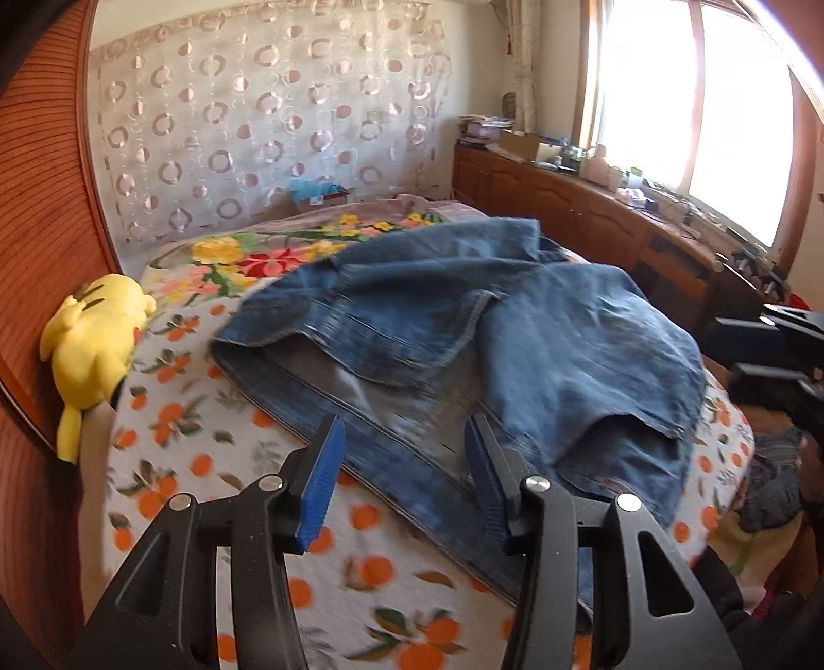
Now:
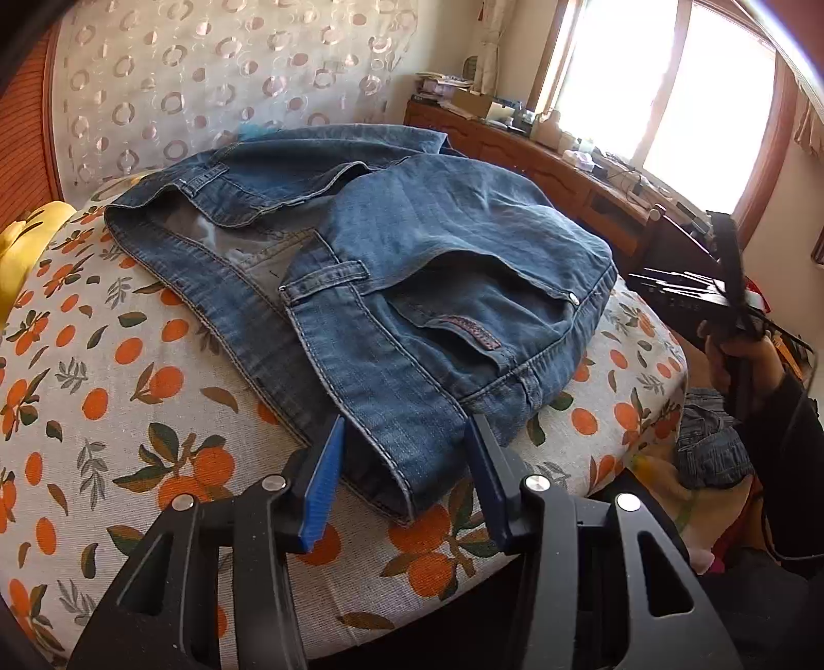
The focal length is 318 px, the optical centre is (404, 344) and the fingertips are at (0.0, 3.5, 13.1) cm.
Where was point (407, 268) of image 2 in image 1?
[564, 433]
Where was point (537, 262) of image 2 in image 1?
[651, 393]
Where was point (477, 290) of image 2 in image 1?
[619, 447]
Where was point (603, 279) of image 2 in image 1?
[699, 396]
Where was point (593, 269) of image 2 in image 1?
[692, 389]
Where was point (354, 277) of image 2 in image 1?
[530, 456]
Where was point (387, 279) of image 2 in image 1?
[552, 449]
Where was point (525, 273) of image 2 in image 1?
[648, 416]
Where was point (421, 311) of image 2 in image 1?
[580, 474]
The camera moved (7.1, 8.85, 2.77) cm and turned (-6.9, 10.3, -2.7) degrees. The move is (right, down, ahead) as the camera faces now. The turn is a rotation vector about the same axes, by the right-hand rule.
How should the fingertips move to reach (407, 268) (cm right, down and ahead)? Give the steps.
In image 1: (564, 433)
Lens distortion: too large to triangulate
Depth by eye ≈ 18.7 cm
Right of the camera = (x − centre x) × depth ÷ focal length = (407 − 404) × 18.7 ÷ 318 = 0.2 cm
Down from the camera = (y − centre y) × depth ÷ focal length = (268 − 344) × 18.7 ÷ 318 = -4.5 cm
Offset = (right, down, depth) − fingertips = (0.2, -4.5, 18.7) − (0.0, 3.5, 13.1) = (0.2, -8.0, 5.6) cm
Between the fingers? no
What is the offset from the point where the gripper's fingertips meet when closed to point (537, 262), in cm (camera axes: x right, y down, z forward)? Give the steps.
In image 1: (651, 393)
Lens distortion: too large to triangulate
Depth by eye ≈ 21.6 cm
Right of the camera ≈ 9.9 cm
Down from the camera ≈ -6.1 cm
Offset = (right, down, depth) − fingertips = (9.9, -6.1, 21.6) − (0.0, 3.5, 13.1) = (9.9, -9.6, 8.5) cm
Between the fingers? no
